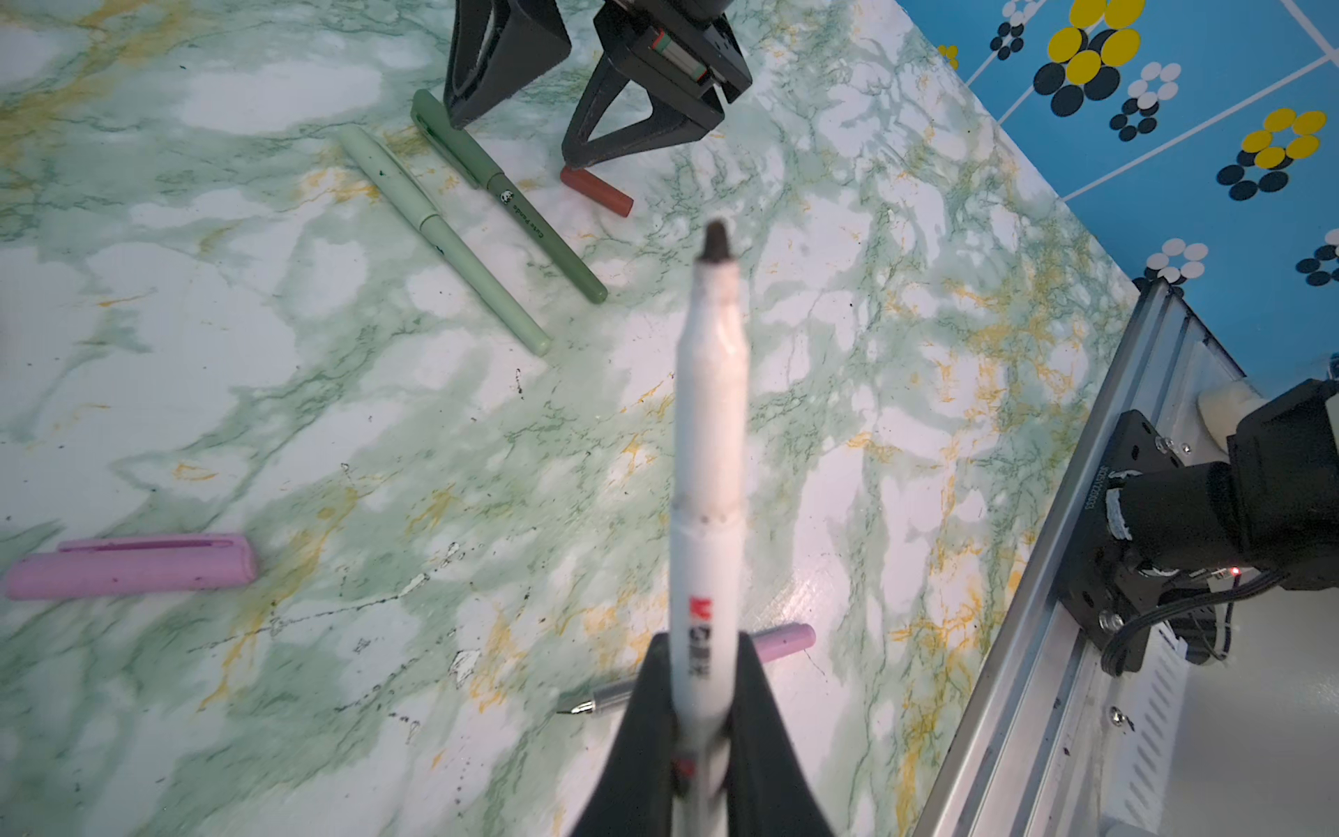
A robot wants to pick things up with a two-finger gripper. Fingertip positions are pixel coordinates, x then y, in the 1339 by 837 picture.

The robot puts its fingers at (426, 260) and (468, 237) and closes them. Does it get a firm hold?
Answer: Yes

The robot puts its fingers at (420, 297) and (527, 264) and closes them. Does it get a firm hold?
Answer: Yes

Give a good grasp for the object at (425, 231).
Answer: [[418, 266], [476, 232]]

